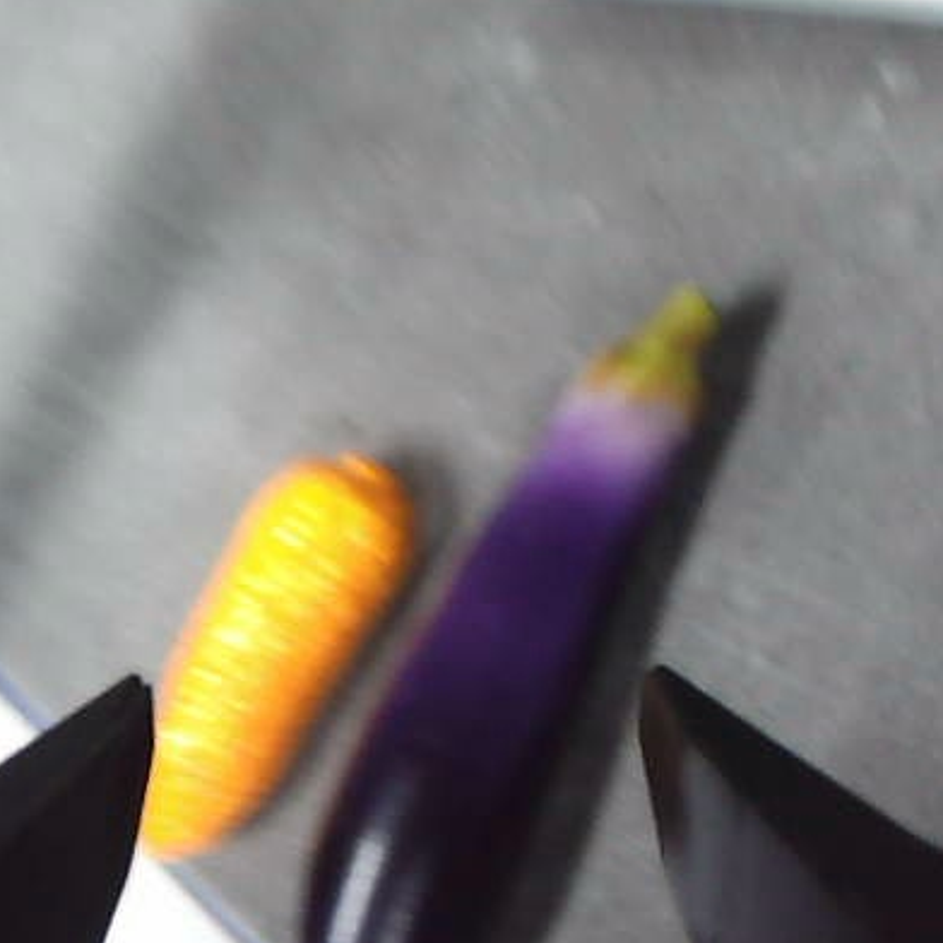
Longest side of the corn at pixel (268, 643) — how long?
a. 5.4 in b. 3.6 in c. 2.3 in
a
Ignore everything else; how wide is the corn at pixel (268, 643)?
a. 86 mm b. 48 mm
b
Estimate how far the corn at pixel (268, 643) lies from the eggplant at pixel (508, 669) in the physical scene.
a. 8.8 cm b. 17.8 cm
a
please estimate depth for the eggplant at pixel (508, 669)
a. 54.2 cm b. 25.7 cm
b
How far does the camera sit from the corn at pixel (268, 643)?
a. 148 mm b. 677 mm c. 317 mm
c
